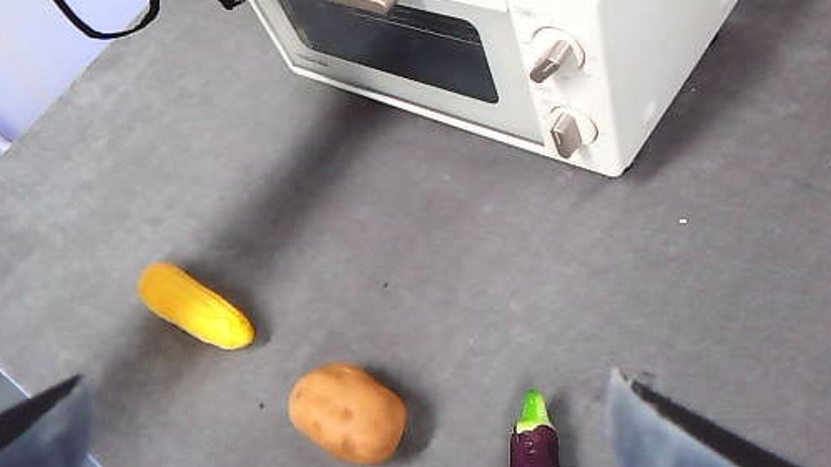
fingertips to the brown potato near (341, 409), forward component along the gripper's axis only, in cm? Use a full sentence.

Looking down the gripper's axis, the fingertips are behind the brown potato near (341, 409) by 32.6 centimeters.

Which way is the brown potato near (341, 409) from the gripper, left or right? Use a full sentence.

The brown potato near (341, 409) is positioned to the gripper's left.

